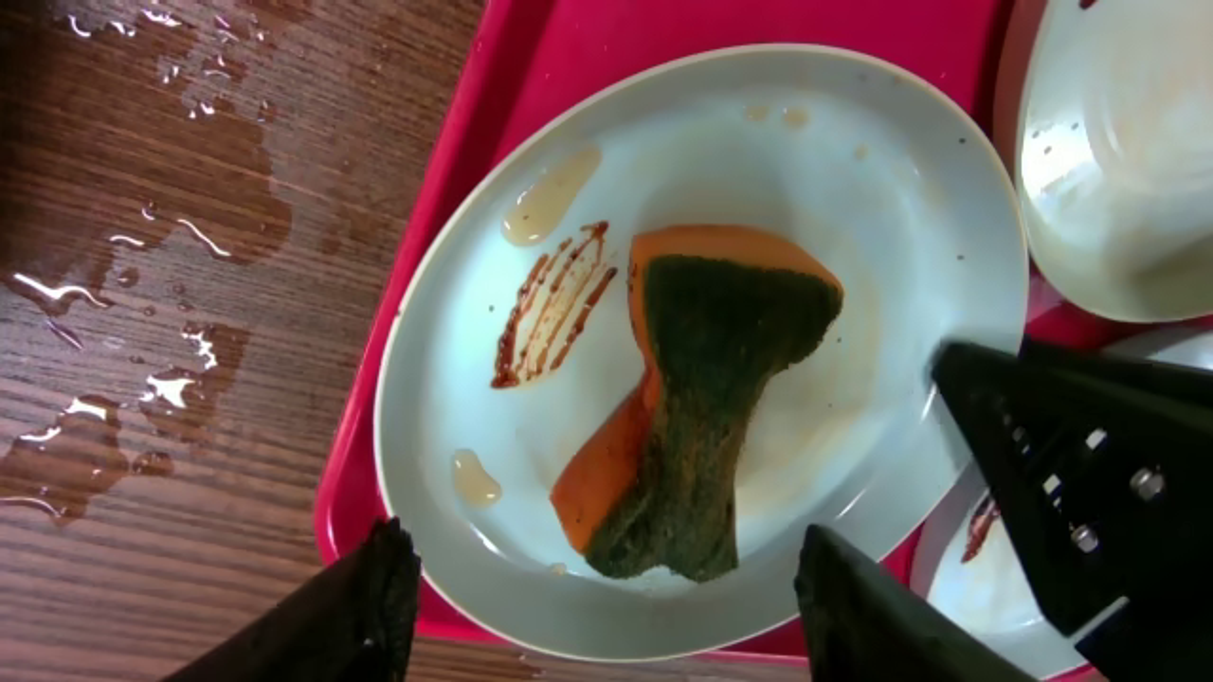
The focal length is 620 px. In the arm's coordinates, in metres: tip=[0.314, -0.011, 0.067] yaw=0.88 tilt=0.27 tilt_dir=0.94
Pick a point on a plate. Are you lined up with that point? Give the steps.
Plate: pixel (798, 141)
Spot straight below the gripper: (527, 348)
Error right in the image ≈ 0.071 m
Error up in the image ≈ 0.052 m
Image right, in the arm's axes = (cos(yaw), sin(yaw)) = (cos(0.88), sin(0.88)) = (0.637, 0.771)
Image up, in the arm's axes = (-sin(yaw), cos(yaw)) = (-0.771, 0.637)
Move = error right * image right + error up * image up = 0.071 * (0.637, 0.771) + 0.052 * (-0.771, 0.637) = (0.005, 0.088) m
Goal = tip + move = (0.314, -0.011) + (0.005, 0.088) = (0.319, 0.077) m
Distance to move = sqrt(0.005^2 + 0.088^2) = 0.088 m
Lined up (within 0.02 m)? 0.088 >= 0.02, so no
